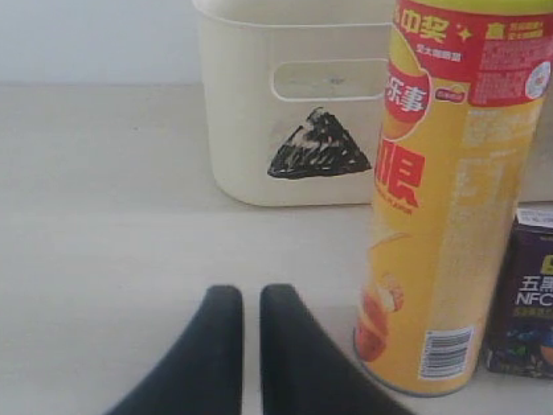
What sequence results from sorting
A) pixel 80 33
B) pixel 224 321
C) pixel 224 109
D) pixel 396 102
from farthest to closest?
pixel 80 33 → pixel 224 109 → pixel 396 102 → pixel 224 321

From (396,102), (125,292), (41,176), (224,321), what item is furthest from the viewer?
(41,176)

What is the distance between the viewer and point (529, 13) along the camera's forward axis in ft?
0.72

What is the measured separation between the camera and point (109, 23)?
636 mm

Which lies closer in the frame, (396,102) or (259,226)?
(396,102)

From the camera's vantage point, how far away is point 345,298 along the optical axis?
405 millimetres

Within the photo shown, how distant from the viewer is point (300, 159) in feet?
1.49

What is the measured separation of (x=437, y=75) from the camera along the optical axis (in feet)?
0.80

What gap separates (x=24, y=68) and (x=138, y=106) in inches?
5.24

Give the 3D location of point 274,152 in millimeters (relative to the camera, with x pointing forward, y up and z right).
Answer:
(449, 38, -1)

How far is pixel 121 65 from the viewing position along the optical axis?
2.173 ft

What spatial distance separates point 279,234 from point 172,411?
385 mm

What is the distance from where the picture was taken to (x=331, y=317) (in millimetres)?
389

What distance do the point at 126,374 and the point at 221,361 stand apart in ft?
0.92

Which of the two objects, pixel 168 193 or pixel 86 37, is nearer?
pixel 168 193

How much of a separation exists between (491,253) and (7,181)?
37.9 centimetres

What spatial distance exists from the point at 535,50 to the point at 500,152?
0.138 feet

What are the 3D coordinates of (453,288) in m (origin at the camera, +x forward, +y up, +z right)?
(0.297, -0.036, 0.079)

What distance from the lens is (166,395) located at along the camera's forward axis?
78 mm

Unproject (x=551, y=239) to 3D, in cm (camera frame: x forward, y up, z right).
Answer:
(30.8, -1.5, 12.6)

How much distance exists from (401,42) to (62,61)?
0.50m

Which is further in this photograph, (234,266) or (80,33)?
(80,33)

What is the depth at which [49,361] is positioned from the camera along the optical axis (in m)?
0.35
